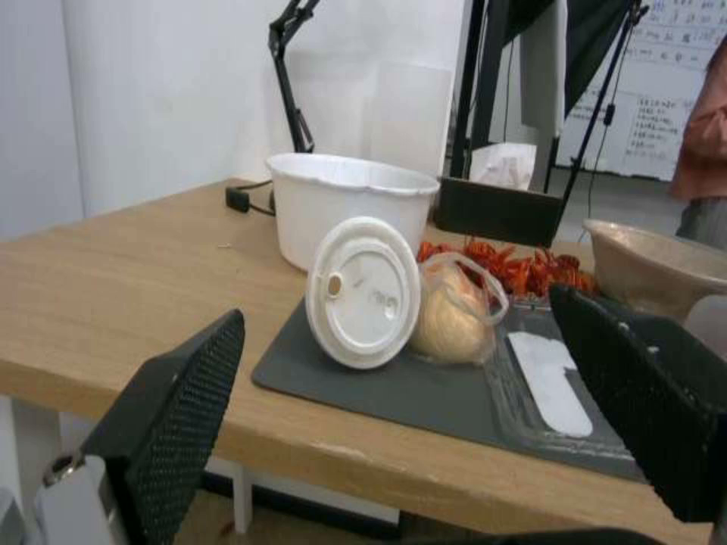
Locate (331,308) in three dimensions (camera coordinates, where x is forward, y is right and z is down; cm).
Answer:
(28.1, -2.4, 1.8)

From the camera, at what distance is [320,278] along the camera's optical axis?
27.9cm

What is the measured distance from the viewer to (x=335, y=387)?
0.27 metres

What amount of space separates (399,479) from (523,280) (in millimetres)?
336

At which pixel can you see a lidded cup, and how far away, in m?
[363, 291], 0.287 m

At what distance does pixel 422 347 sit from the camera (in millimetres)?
320

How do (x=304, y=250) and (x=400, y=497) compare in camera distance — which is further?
(x=304, y=250)

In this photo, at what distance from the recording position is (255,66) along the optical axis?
0.84m

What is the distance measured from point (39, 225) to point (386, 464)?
98.1 centimetres

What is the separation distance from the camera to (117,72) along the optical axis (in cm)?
89.0

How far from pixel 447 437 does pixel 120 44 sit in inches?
40.28

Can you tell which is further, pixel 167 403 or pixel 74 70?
pixel 74 70

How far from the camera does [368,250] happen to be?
0.918ft

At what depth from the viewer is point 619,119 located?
2.35m

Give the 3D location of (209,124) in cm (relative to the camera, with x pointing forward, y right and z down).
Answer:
(88.7, -37.2, -27.7)

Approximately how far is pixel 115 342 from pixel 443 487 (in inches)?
10.11

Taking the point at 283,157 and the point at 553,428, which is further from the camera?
the point at 283,157

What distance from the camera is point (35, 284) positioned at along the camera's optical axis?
0.34 meters
